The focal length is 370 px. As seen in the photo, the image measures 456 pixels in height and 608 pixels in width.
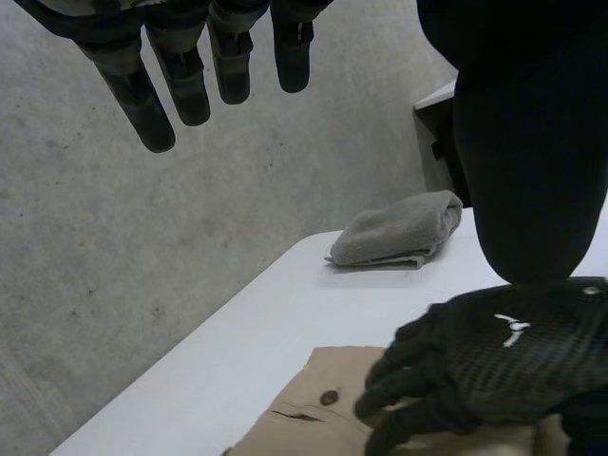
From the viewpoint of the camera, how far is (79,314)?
1.908ft

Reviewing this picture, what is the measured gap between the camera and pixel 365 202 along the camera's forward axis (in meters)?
1.26

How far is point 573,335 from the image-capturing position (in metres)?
0.19

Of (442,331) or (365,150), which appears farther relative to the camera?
(365,150)

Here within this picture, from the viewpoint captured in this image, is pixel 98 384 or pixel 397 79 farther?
pixel 397 79

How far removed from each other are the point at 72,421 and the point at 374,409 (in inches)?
20.57

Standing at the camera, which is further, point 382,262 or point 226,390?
point 382,262

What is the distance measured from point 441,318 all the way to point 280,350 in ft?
1.05

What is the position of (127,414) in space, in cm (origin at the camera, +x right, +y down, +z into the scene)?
(-25.8, 26.8, 53.9)

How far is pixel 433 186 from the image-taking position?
1739 mm

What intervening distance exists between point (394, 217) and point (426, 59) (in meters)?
1.57

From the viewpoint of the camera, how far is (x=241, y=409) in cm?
44.0

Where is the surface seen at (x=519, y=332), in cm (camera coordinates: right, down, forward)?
(11.8, 5.6, 20.4)

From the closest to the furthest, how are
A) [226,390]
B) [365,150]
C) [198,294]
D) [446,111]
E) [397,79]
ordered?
1. [226,390]
2. [198,294]
3. [365,150]
4. [397,79]
5. [446,111]

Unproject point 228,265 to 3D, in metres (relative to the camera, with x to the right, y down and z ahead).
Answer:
(-0.165, 0.074, 0.809)

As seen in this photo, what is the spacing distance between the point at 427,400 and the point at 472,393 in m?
0.04

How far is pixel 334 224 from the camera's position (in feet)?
3.67

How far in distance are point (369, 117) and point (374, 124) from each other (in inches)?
1.61

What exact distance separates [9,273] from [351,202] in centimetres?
89.1

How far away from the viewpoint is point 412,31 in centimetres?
176.6

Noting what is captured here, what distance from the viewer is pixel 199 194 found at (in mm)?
774

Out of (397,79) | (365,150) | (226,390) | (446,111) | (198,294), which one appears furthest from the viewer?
(446,111)

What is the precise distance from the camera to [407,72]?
1.67 metres
